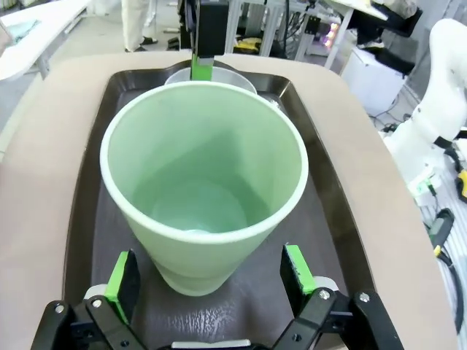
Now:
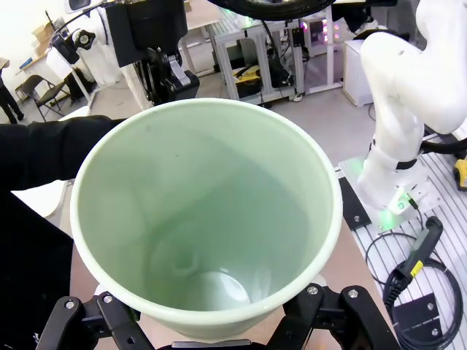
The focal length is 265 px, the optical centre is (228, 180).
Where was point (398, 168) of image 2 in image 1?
[435, 142]
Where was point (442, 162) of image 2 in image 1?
[446, 169]
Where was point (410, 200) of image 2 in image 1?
[430, 185]
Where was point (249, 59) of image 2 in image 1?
[251, 32]
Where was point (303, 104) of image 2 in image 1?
hidden
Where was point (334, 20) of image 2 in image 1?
[348, 26]
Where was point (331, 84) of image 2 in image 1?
hidden
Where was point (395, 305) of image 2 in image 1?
hidden
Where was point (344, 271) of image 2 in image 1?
[404, 221]
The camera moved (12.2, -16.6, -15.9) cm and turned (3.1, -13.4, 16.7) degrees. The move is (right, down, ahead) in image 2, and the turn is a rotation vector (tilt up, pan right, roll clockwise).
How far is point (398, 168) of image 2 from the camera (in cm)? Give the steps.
Match in image 1: (435, 142)
Lens distortion: too large to triangulate
Estimated depth ≈ 48.6 cm
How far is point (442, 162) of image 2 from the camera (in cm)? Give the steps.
Match in image 1: (446, 169)
Lens distortion: too large to triangulate
Estimated depth ≈ 62.8 cm
